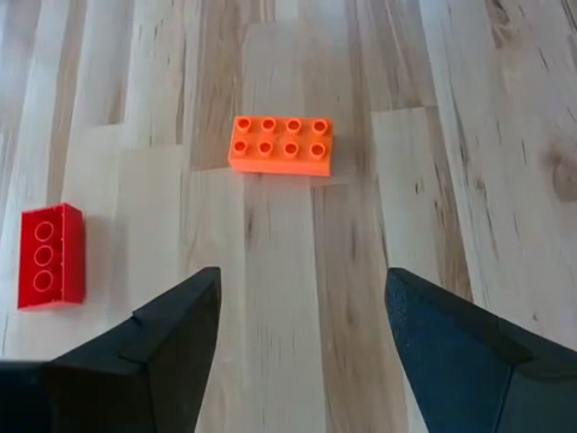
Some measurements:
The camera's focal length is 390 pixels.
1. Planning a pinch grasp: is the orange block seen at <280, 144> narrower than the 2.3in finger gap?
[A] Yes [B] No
[A] Yes
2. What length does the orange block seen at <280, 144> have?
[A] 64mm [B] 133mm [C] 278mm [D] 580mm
[A] 64mm
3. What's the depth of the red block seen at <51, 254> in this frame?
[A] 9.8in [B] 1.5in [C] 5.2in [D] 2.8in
[A] 9.8in
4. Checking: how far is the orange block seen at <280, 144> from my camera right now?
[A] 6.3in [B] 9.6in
[B] 9.6in
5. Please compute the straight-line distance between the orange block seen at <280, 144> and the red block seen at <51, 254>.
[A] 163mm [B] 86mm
[A] 163mm
